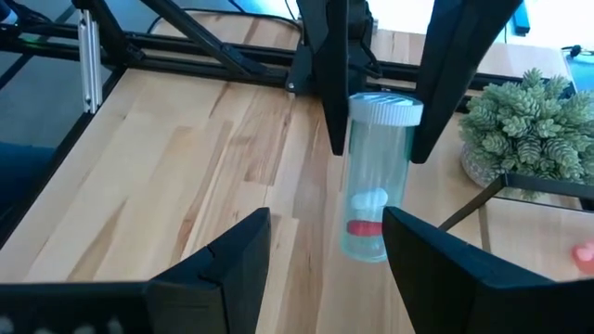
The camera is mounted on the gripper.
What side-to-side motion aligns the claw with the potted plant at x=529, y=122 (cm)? right by 22.5
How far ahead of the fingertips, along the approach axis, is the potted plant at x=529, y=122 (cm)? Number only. 21.1
